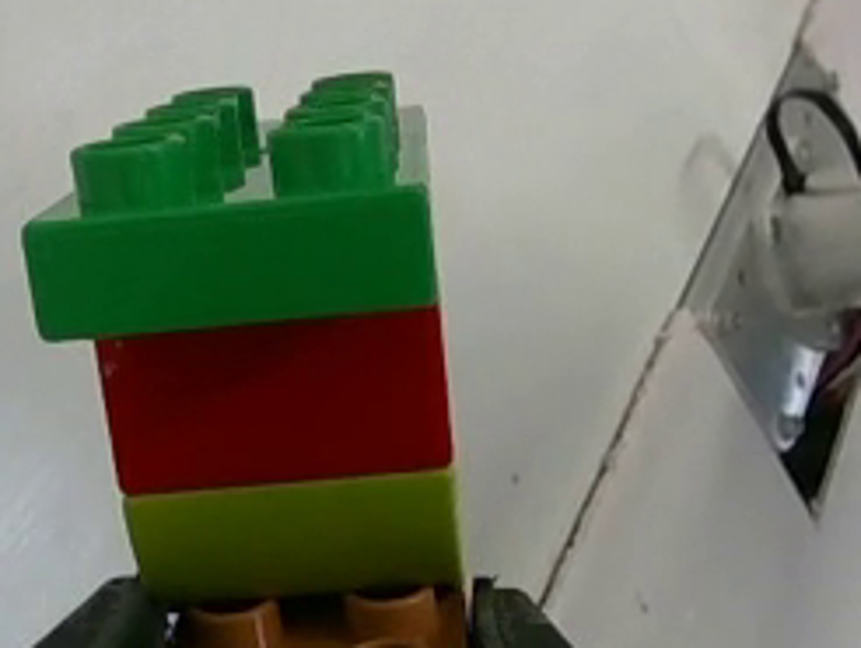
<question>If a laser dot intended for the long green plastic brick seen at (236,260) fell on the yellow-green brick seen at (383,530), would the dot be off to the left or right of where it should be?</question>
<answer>Right</answer>
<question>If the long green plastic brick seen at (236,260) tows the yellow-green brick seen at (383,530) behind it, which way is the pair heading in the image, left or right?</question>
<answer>Left</answer>
